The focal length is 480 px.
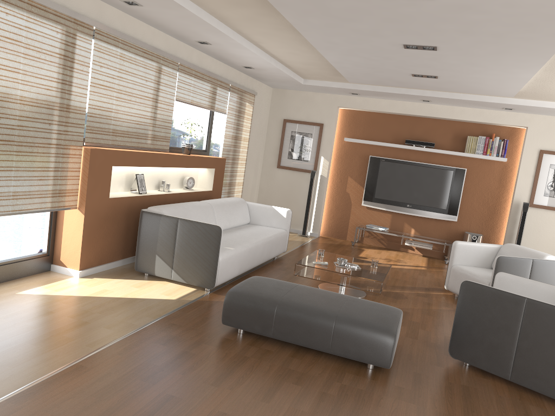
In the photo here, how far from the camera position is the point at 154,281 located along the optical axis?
183 inches

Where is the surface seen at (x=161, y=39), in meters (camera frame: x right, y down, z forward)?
(-1.26, -1.83, 5.22)

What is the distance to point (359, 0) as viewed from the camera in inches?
130

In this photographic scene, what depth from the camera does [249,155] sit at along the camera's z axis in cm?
817

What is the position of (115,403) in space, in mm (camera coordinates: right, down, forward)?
(-848, 1021, 2511)

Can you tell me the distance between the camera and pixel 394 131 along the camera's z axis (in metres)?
8.26

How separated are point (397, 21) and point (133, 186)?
10.7ft

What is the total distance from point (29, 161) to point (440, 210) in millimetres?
6303

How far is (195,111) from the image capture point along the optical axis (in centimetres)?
669

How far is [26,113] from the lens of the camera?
12.2 ft

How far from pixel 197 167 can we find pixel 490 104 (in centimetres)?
432

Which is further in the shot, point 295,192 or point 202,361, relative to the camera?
point 295,192

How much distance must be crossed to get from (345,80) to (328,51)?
2277 mm

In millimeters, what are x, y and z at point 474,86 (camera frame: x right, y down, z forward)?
(2391, -1470, 5833)

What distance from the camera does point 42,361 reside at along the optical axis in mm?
2840

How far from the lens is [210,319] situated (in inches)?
152

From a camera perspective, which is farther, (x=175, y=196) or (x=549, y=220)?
(x=549, y=220)

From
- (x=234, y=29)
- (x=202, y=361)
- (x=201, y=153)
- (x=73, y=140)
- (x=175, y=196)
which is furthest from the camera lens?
(x=201, y=153)

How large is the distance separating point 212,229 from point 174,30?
2.20 metres

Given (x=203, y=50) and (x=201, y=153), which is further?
(x=201, y=153)

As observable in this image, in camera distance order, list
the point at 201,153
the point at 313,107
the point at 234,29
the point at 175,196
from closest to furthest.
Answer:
the point at 234,29
the point at 175,196
the point at 201,153
the point at 313,107

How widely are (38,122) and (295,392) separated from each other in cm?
285

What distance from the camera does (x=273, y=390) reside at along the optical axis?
288cm
